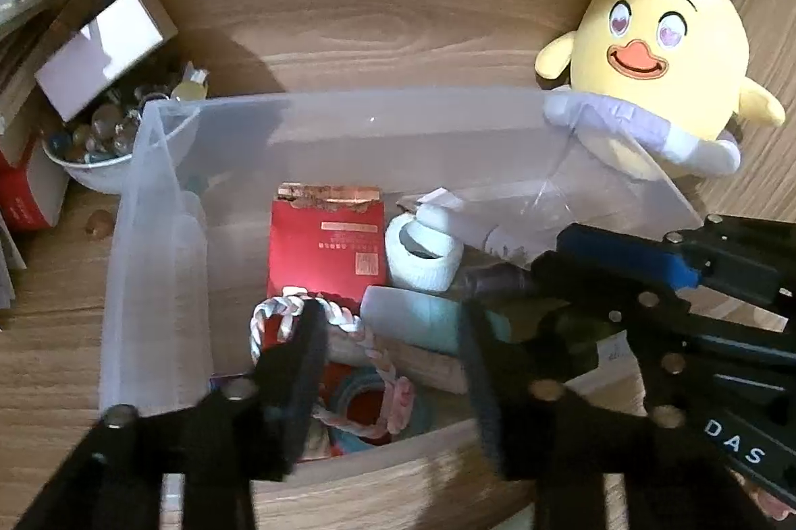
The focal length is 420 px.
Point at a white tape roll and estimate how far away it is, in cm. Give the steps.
Location: (411, 271)
Edges: (384, 241), (455, 272)
Size in pixels = √((455 − 384)² + (272 − 241)²) = 77 px
Real size ≈ 3.7 cm
Distance = focal length × real size ÷ size in pixels = 420 × 3.7 ÷ 77 = 20.2 cm
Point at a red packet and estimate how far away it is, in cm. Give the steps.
Location: (325, 228)
Edges: (269, 245), (384, 251)
Size in pixels = √((384 − 269)² + (251 − 245)²) = 115 px
Real size ≈ 5.3 cm
Distance = focal length × real size ÷ size in pixels = 420 × 5.3 ÷ 115 = 19.4 cm
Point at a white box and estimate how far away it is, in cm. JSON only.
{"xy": [133, 24], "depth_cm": 16.0}
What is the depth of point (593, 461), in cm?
5.6
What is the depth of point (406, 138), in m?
0.22
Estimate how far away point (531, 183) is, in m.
0.28
